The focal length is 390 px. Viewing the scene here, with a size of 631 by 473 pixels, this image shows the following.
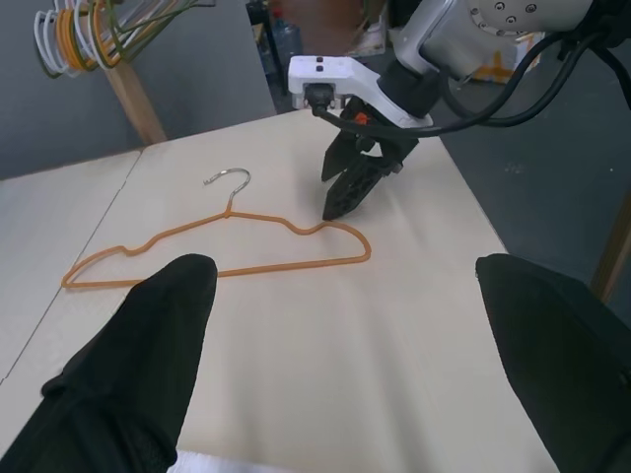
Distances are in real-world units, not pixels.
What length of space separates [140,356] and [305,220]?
12.10 inches

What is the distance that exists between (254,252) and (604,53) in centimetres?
29.6

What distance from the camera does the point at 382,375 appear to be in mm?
237

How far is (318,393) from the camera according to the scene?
23.7 cm

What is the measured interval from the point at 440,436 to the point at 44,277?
1.307ft

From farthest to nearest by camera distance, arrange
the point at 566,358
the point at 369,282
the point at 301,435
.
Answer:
the point at 369,282, the point at 301,435, the point at 566,358

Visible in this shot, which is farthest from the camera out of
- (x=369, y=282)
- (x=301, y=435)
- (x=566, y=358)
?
(x=369, y=282)

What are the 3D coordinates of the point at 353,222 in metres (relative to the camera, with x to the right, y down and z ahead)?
(0.034, -0.015, 0.351)

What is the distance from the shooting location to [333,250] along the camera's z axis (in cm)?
32.9

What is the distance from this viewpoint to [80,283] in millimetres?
371

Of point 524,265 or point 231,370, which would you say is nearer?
point 524,265

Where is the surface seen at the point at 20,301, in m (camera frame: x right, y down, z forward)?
(-0.288, 0.061, 0.374)

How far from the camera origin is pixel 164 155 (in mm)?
556

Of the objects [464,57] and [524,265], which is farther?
[464,57]

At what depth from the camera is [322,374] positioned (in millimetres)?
246

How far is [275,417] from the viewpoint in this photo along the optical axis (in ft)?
0.761

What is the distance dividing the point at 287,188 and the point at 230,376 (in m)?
0.214

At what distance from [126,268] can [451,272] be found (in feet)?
0.973

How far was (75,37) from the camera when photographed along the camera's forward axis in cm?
43.3

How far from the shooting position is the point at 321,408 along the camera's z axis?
0.230 metres

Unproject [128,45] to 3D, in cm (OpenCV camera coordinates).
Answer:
(-22.2, -23.0, 45.6)

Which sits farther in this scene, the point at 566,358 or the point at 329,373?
the point at 329,373
